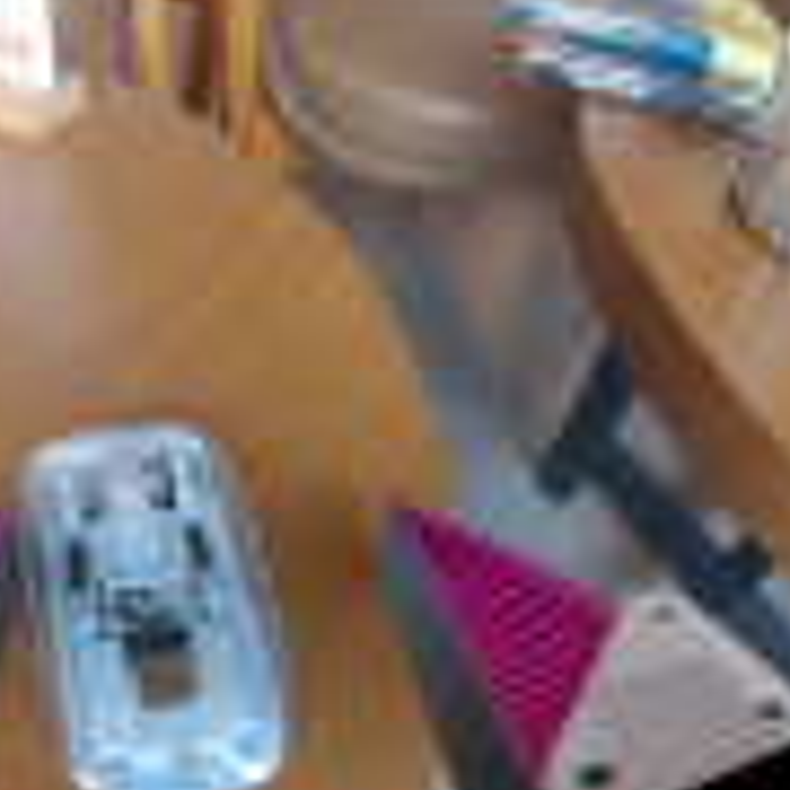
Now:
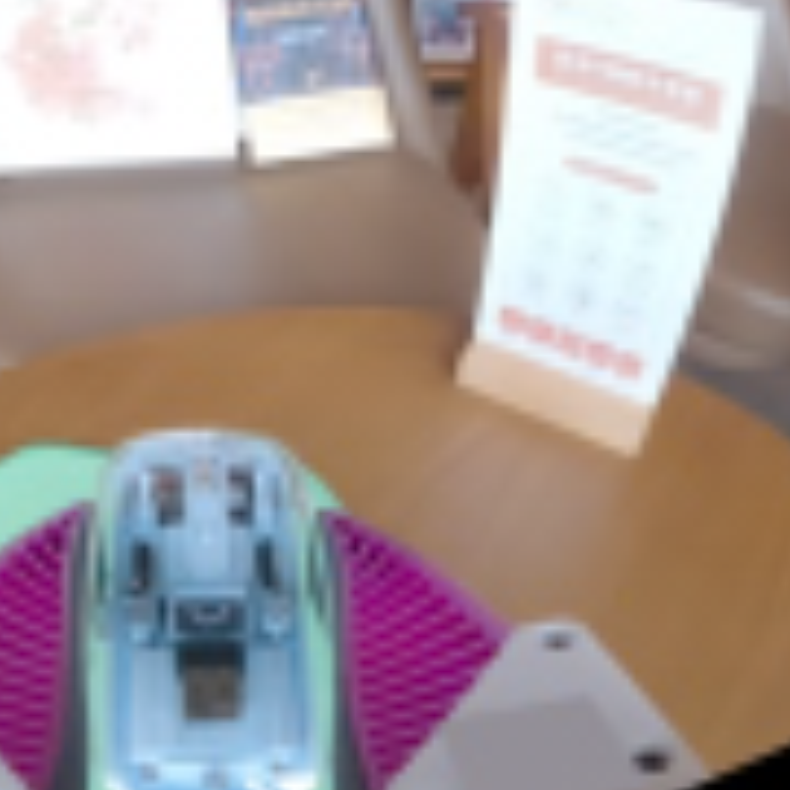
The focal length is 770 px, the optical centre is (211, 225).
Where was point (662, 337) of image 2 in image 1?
[34, 10]
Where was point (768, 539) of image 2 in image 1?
[146, 215]
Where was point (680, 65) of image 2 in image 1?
out of view
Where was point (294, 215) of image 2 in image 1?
out of view
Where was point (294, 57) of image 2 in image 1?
out of view
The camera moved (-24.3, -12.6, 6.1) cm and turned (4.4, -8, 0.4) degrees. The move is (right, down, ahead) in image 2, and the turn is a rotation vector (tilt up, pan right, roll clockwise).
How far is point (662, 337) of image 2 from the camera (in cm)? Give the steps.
Same point in image 1: (34, 10)
Lens distortion: too large to triangulate
Estimated depth ≈ 30.7 cm
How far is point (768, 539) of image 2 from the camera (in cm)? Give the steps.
Same point in image 1: (146, 215)
Lens distortion: too large to triangulate
Estimated depth ≈ 26.4 cm
